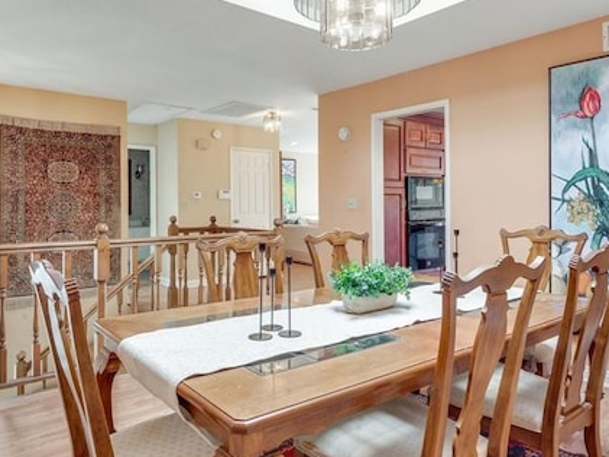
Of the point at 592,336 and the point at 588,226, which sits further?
the point at 588,226

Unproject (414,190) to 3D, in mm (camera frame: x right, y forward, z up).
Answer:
(1201, 5301, 416)

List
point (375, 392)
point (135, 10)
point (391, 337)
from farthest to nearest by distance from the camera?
1. point (135, 10)
2. point (391, 337)
3. point (375, 392)

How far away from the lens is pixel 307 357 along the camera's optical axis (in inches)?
55.0

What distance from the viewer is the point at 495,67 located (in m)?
3.89

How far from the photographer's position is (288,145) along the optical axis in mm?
10263

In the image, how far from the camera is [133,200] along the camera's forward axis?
8034 mm

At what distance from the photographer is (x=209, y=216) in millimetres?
7121

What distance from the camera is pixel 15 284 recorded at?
475cm

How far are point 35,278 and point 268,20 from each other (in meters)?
2.58

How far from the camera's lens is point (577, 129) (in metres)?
3.35

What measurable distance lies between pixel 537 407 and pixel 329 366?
870mm

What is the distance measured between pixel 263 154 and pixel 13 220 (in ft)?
12.6

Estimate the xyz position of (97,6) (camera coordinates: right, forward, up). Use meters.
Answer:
(-1.29, 2.97, 1.38)

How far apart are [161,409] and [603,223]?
3061 millimetres

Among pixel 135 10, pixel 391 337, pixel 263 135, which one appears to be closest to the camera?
pixel 391 337

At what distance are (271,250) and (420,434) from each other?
4.07 ft

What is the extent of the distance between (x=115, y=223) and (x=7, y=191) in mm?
1134

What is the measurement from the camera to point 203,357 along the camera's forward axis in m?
1.37

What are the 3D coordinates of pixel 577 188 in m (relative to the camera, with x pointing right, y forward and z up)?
(1.88, 3.36, 0.27)

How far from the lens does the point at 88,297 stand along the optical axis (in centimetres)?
525

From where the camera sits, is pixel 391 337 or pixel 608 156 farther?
pixel 608 156

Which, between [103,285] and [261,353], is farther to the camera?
[103,285]
